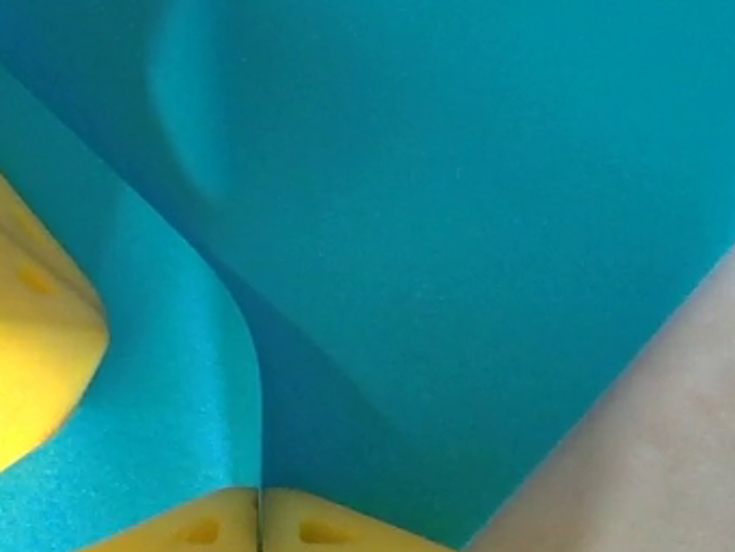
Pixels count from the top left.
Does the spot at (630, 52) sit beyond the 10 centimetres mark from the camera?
Nope
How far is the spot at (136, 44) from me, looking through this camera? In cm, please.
10.1
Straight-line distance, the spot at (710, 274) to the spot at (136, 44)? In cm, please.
6.9
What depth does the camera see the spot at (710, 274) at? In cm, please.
8.4
